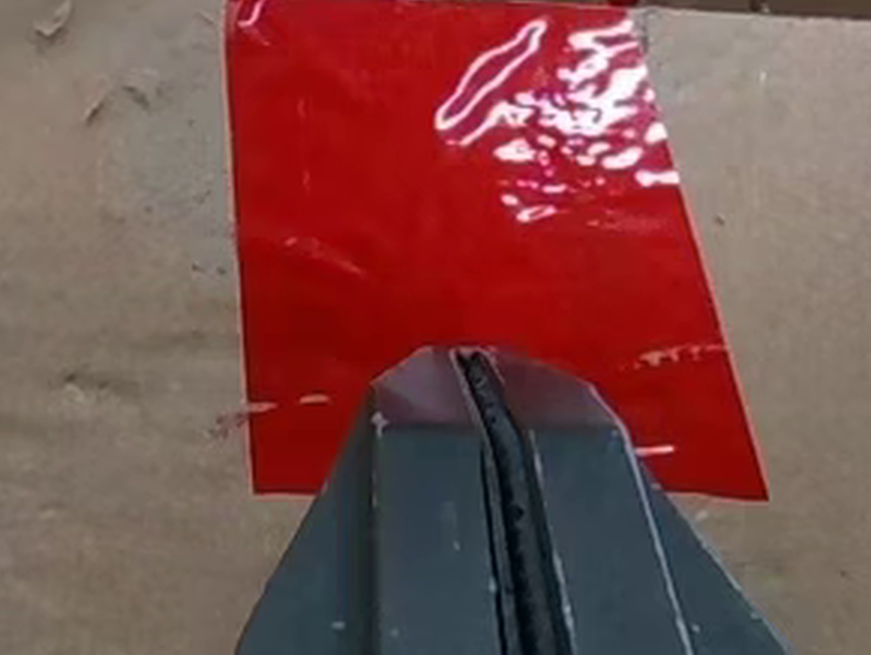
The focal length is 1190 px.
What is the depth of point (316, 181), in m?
0.12
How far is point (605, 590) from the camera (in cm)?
6.6
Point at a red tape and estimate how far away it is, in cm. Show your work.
Location: (455, 175)
Edge pixels: (239, 237), (695, 242)
Apparent size = √((695 - 239)² + (242 - 237)²) = 456 px
Real size ≈ 4.6 cm
Depth = focal length · real size / apparent size = 1190 · 4.6 / 456 = 12.0 cm
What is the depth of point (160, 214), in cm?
11.6
